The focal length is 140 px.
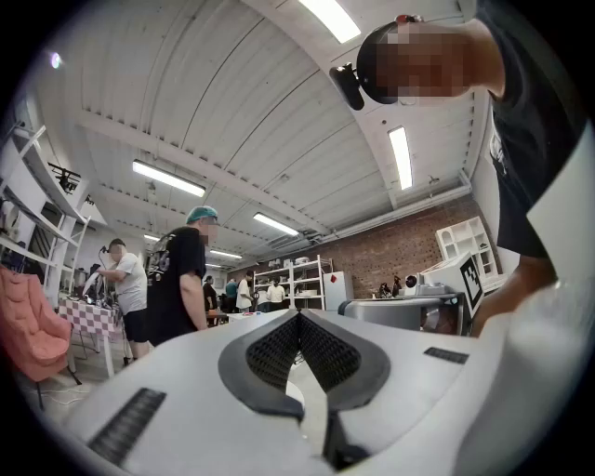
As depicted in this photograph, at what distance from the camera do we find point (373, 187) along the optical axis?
262.1 cm

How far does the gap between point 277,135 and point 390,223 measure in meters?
3.223

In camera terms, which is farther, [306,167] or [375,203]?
[375,203]

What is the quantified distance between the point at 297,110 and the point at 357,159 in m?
1.219

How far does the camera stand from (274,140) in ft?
5.617

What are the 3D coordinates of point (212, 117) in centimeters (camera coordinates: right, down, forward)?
(-107.2, -149.6, 125.7)

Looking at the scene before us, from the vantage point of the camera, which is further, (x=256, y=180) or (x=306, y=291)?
(x=306, y=291)

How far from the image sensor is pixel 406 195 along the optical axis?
109.31 inches

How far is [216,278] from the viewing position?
571.4 cm

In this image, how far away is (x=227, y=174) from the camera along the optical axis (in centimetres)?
211.6

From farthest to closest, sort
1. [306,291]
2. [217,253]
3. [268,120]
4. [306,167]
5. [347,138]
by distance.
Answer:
1. [217,253]
2. [306,291]
3. [306,167]
4. [347,138]
5. [268,120]

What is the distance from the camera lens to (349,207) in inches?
129.93

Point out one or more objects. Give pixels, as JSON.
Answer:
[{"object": "black shirt", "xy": [169, 284]}]

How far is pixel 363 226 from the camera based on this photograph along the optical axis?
3.429 metres

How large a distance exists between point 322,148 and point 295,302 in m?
4.258

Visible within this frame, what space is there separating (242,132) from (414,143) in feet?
8.427

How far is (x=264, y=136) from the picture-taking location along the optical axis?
1.632 metres

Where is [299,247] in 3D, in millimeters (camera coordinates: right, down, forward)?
(37, 359, 4998)
